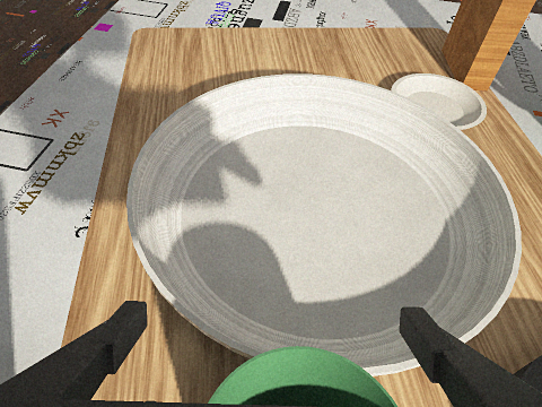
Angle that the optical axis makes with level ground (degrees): 50
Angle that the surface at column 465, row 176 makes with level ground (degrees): 49
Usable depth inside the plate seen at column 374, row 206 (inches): 1.2
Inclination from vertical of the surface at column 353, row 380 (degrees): 1
